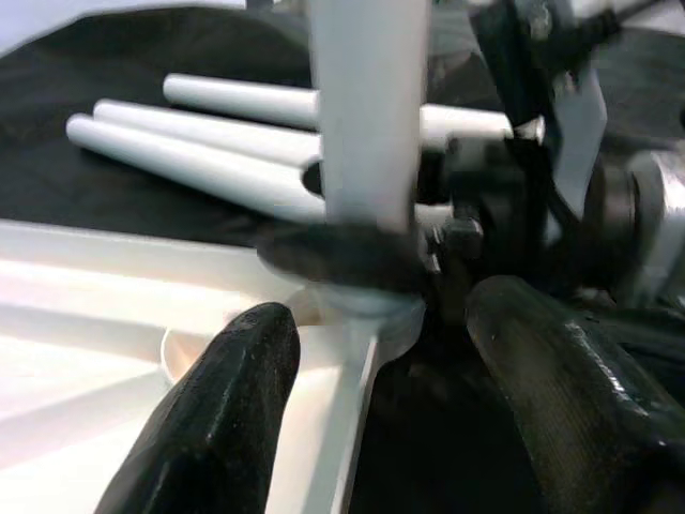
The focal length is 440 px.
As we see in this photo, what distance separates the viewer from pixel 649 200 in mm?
157

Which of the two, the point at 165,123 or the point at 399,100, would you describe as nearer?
the point at 399,100

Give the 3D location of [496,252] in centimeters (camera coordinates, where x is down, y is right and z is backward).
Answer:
(-0.2, 5.9, -17.2)

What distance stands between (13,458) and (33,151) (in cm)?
31.6

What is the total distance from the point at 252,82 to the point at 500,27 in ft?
1.22

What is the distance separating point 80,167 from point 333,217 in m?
0.29

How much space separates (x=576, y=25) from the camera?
0.12m

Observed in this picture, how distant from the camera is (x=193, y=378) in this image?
0.228 ft

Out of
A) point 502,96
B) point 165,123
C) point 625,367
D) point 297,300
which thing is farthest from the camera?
point 165,123

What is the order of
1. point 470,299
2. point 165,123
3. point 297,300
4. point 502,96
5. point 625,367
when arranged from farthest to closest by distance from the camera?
point 165,123 → point 297,300 → point 502,96 → point 470,299 → point 625,367

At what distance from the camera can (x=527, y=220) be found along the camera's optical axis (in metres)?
0.16

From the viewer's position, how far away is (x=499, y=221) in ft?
0.55

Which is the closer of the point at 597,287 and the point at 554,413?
the point at 554,413

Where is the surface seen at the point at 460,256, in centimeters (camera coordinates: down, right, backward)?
(0.0, 4.6, -17.7)

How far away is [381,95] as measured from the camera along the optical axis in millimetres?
154

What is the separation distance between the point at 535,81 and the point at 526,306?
0.09 m

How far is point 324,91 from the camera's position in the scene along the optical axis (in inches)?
6.32

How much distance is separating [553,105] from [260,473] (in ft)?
0.45

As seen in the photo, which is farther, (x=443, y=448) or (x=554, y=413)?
(x=443, y=448)

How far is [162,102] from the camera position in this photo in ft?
1.46

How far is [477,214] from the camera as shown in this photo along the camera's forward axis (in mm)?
169

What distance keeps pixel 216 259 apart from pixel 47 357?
0.10 metres

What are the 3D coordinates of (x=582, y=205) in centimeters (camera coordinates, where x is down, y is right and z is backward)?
(-1.9, 8.7, -16.0)
